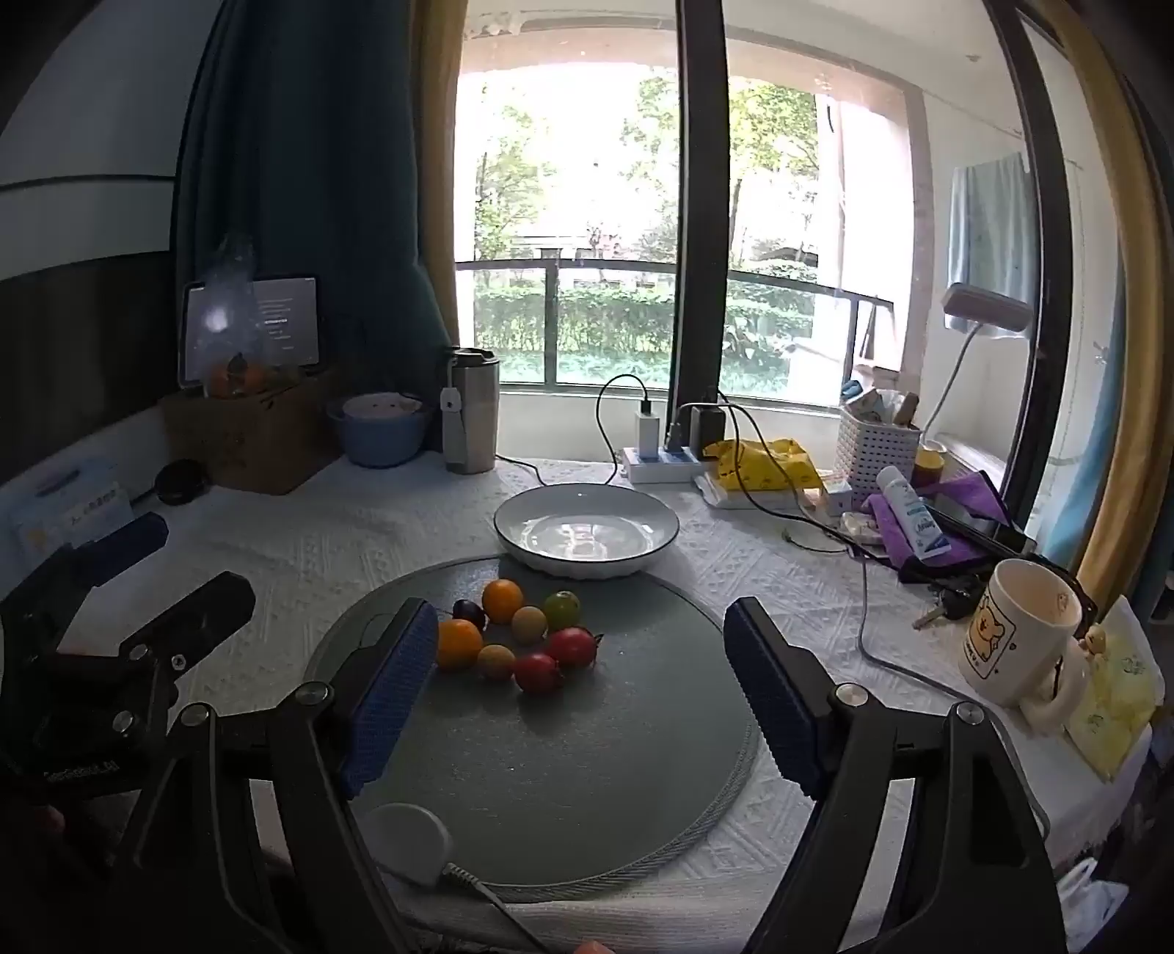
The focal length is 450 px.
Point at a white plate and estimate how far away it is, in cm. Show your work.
Location: (580, 531)
Edge pixels: (497, 530), (678, 530)
Apparent size = 678 - 497 = 181 px
Physical size ≈ 17.2 cm
Depth = focal length * physical size / apparent size = 450 * 17.2 / 181 = 42.8 cm
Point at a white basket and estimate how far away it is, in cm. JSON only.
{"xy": [866, 448], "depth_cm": 48.6}
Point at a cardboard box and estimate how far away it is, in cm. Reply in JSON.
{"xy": [266, 442], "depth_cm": 46.5}
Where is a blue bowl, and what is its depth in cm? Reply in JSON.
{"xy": [373, 442], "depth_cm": 56.4}
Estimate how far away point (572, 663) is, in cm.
27.4
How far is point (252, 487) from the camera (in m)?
0.496
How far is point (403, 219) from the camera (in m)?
0.477
